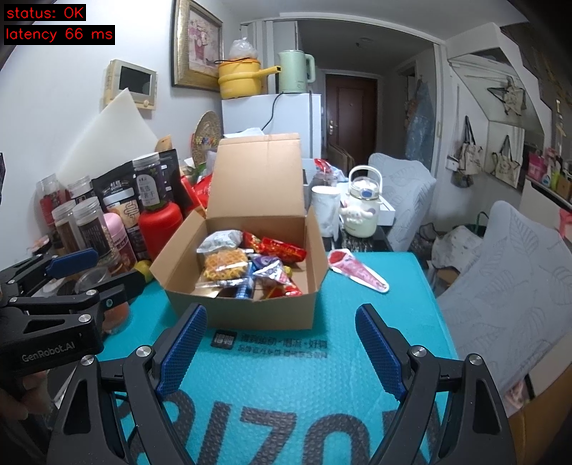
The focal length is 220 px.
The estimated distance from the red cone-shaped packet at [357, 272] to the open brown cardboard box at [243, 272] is 23.2 cm.
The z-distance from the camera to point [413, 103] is 160.8 cm.
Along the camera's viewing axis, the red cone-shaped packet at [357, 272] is 43.6 cm out.
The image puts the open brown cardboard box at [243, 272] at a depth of 37.5 cm.
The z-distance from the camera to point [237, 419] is 21.1 cm.
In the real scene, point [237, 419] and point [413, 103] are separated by 257.9 cm, point to point.
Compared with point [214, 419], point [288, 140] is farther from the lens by 33.8 cm.
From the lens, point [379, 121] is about 306.5 cm away.
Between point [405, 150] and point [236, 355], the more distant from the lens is point [405, 150].
